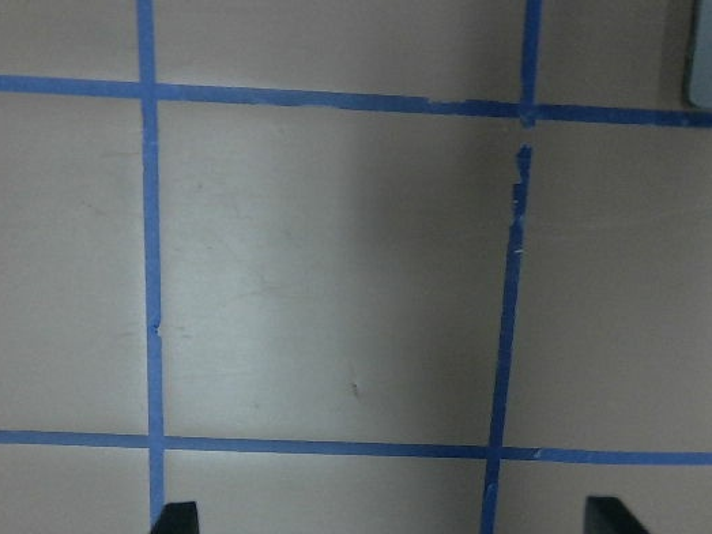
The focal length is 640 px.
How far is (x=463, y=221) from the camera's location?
41.7cm

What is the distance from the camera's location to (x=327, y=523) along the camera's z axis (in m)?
0.46

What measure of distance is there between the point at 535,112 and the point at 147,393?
0.32 m

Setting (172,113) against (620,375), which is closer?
(172,113)

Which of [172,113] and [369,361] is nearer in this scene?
[172,113]

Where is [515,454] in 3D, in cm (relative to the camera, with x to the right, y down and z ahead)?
(11.4, 13.5, 45.7)

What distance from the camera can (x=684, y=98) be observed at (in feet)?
1.32

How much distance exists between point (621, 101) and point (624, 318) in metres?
0.14

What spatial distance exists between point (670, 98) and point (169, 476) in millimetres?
417

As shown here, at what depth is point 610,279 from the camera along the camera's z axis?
0.43m

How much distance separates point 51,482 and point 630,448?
416mm

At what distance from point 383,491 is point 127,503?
0.603 feet

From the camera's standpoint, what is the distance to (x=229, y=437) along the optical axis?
44.2 centimetres

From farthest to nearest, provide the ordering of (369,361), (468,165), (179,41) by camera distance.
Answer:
(369,361) > (468,165) > (179,41)

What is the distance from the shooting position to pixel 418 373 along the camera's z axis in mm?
439

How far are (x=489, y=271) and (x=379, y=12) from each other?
0.18m

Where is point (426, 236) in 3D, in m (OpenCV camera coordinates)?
(0.046, -0.020, 0.418)

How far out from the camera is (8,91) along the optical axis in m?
0.39

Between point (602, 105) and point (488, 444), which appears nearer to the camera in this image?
point (602, 105)

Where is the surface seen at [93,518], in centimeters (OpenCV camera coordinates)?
(-18.9, 18.1, 45.1)

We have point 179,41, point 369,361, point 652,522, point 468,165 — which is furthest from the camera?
point 652,522

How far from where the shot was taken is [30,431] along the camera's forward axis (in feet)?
1.42

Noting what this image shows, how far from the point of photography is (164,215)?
16.00 inches
